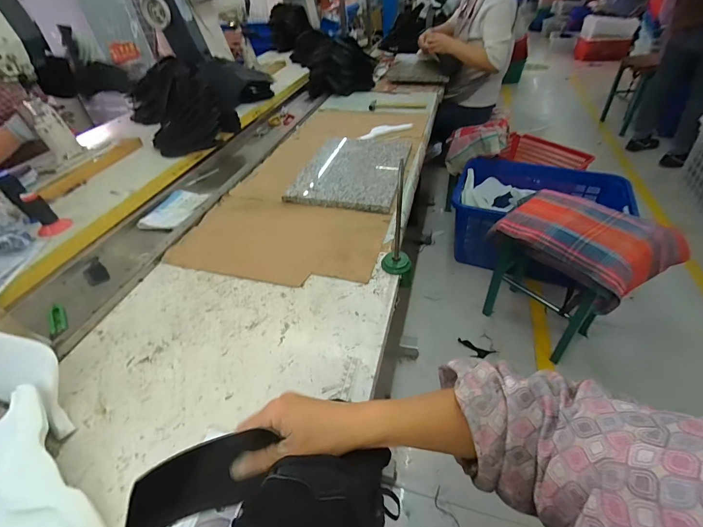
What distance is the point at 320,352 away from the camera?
1.872ft

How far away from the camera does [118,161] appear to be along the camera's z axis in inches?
40.24

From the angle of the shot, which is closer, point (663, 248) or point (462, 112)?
point (663, 248)

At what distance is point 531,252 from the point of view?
109.0 cm

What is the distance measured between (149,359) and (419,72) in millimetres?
1586

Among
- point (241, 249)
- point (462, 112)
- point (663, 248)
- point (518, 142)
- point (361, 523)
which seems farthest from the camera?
point (518, 142)

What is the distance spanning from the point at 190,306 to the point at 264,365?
214 millimetres

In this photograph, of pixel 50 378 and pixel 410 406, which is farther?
pixel 50 378

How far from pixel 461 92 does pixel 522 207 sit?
2.571 ft

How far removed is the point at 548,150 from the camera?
2031mm

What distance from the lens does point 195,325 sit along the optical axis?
24.83 inches

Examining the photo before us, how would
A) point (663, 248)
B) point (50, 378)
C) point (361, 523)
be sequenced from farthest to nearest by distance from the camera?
point (663, 248) → point (50, 378) → point (361, 523)

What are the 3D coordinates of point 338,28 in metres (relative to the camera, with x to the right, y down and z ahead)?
(-0.083, -1.521, 2.160)

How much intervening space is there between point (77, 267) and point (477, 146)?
1600mm

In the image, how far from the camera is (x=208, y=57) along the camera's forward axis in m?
1.420

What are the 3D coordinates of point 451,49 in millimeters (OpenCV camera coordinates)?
(435, -926, 1433)

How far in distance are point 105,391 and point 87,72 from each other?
1032 mm

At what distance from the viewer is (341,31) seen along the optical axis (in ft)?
7.051

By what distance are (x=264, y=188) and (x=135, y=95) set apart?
76.8 centimetres

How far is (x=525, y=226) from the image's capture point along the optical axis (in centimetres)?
106.6

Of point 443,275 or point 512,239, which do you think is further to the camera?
point 443,275

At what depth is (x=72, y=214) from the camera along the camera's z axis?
0.834 meters

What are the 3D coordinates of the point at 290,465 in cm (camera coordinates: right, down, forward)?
(-4.1, 13.7, 23.4)
